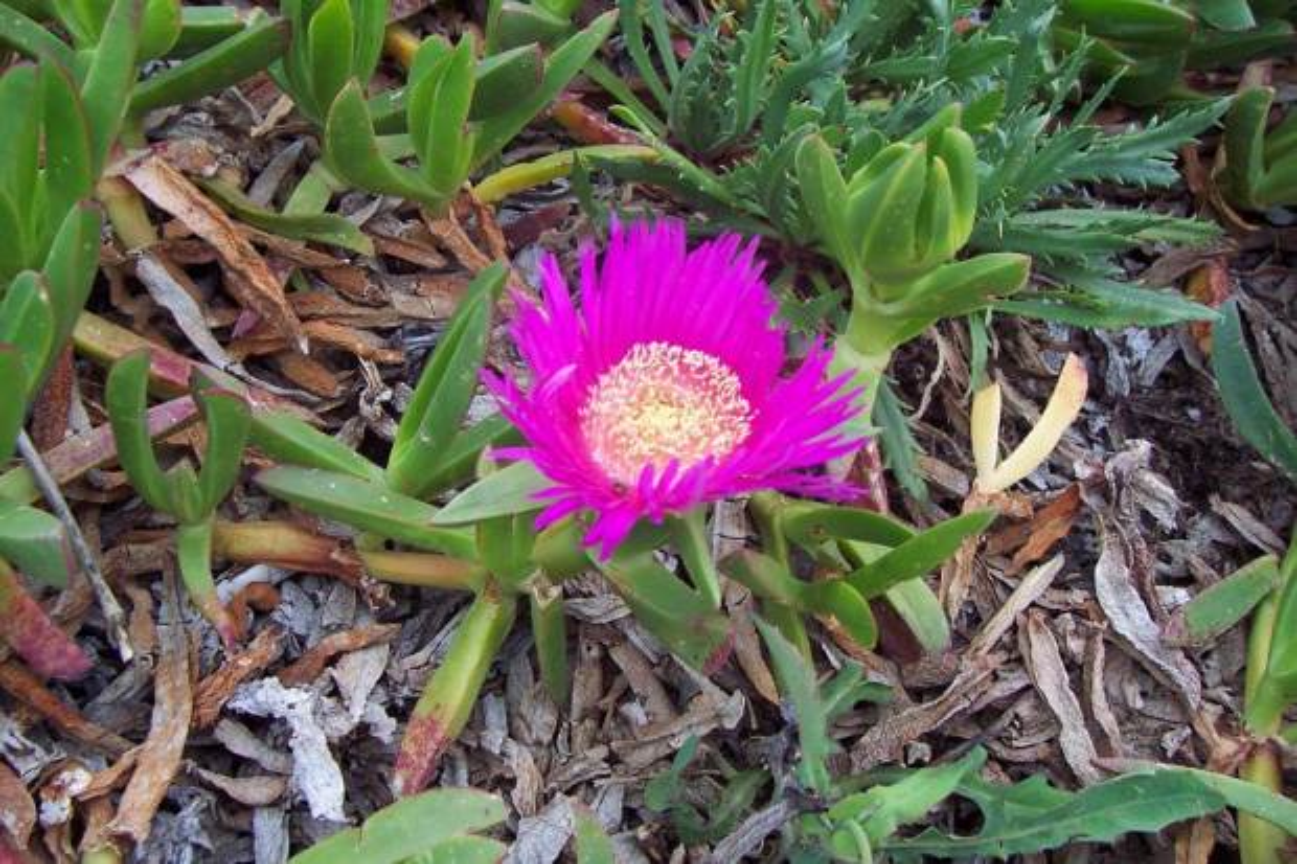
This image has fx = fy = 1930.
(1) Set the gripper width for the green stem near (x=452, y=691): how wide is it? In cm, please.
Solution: Approximately 1 cm.
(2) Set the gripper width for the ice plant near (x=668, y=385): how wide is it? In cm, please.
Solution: Approximately 8 cm.
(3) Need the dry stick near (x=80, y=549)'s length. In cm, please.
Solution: Approximately 6 cm.
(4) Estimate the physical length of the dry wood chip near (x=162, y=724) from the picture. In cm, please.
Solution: Approximately 6 cm.
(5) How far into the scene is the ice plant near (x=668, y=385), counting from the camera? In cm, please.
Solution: Approximately 43 cm.
